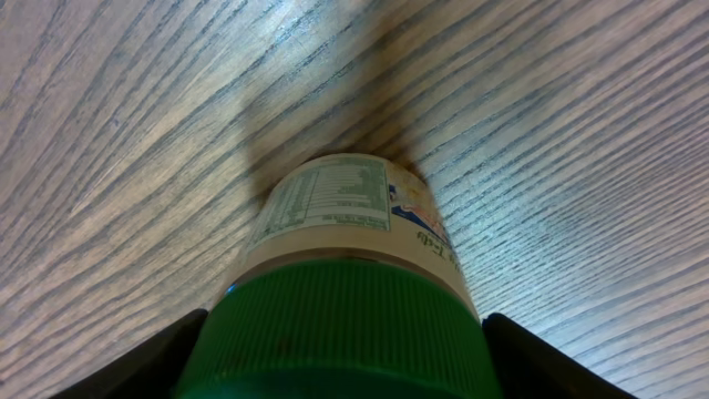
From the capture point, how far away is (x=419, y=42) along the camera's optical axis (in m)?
0.107

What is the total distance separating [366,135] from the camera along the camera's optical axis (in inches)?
4.75

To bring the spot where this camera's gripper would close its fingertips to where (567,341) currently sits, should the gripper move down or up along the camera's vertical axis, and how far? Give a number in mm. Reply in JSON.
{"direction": "down", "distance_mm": 31}

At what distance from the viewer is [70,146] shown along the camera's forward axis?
127 mm

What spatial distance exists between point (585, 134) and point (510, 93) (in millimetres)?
30

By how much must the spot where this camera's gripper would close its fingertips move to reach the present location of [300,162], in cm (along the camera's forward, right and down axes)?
(3.1, -1.8, -4.7)

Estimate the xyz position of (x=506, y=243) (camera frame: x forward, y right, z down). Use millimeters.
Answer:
(138, 60, 18)

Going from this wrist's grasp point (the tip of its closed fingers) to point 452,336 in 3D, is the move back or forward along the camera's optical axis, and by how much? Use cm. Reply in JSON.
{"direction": "back", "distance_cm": 3.0}

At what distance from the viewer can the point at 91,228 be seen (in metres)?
0.144

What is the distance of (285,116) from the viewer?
0.119 meters

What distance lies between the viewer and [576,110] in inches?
4.48

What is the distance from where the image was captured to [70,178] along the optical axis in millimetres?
133

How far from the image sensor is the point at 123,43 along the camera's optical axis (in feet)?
0.362

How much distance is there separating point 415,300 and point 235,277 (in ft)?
0.132

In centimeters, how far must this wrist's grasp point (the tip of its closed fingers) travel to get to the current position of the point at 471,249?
6.7

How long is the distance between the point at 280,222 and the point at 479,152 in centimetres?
7.2

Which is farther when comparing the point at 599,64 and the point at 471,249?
the point at 471,249

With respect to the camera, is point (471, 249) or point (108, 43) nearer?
point (108, 43)

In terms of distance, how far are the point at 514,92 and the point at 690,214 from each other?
0.084m

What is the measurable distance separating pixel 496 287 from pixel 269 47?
126mm

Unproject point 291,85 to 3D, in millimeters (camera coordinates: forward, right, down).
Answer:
(114, -19, -36)

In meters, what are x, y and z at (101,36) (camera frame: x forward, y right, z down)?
(0.110, -0.077, -0.050)

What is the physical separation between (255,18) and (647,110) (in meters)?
0.125

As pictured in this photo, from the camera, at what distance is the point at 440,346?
62mm
